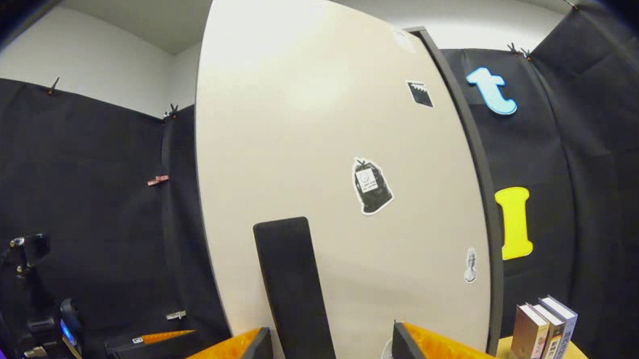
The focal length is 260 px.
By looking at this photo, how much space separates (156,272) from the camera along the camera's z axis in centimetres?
90.3

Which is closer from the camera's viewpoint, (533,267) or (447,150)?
(447,150)

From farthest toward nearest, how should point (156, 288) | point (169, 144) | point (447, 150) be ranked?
point (169, 144)
point (156, 288)
point (447, 150)

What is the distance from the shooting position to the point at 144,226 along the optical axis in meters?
0.966

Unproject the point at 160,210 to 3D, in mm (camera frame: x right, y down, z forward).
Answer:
(-780, 143, 1092)

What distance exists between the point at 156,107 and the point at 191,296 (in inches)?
52.55

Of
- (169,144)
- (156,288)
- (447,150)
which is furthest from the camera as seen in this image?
(169,144)

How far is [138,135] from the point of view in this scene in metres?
1.159

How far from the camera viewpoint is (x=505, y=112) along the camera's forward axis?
846 mm

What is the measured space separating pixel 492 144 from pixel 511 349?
0.851 m

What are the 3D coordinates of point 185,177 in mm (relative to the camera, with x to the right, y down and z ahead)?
(-657, -32, 1154)

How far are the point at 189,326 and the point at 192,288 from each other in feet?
0.684

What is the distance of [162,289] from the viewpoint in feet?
2.897

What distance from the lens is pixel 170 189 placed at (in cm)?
115.1

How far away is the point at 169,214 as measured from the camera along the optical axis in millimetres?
1098

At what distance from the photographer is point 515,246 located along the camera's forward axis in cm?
76.8

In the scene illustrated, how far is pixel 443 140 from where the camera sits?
324mm

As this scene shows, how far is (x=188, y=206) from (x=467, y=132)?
44.82 inches

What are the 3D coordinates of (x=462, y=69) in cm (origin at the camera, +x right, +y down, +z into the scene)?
(62.5, -58.6, 94.0)

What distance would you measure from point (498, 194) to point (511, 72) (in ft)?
2.189

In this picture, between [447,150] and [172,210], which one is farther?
[172,210]

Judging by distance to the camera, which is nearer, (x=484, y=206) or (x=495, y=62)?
(x=484, y=206)

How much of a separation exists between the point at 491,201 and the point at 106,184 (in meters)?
1.337
